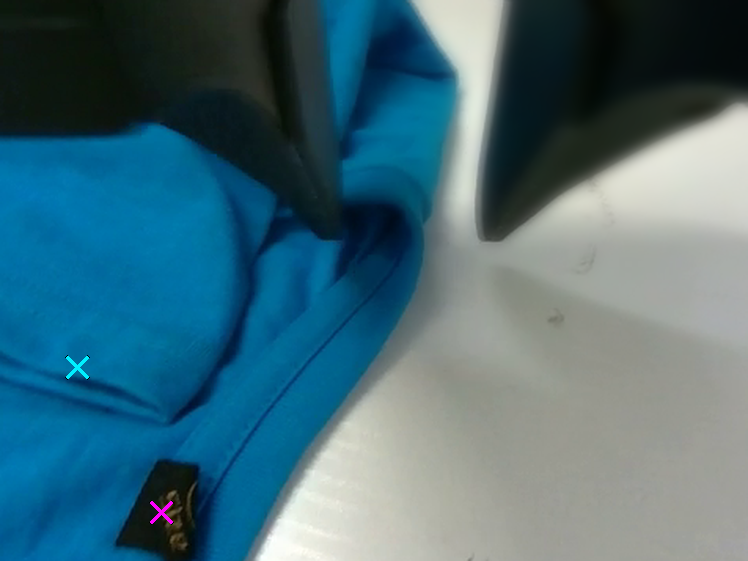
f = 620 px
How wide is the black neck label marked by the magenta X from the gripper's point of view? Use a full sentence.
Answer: Edge to edge, the black neck label marked by the magenta X spans 0.5 inches.
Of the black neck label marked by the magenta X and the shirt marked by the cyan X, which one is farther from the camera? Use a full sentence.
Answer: Of the shirt marked by the cyan X and the black neck label marked by the magenta X, the more remote from the camera is the shirt.
